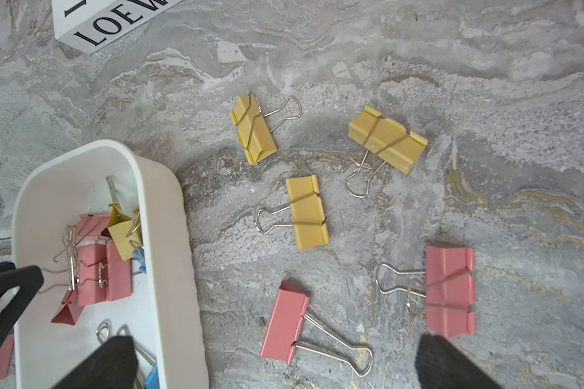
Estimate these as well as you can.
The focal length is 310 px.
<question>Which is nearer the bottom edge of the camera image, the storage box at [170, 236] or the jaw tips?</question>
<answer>the jaw tips</answer>
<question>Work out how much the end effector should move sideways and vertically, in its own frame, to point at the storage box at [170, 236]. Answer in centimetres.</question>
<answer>9.0 left, 6.8 down</answer>
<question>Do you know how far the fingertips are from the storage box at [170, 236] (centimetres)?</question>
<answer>18.1</answer>
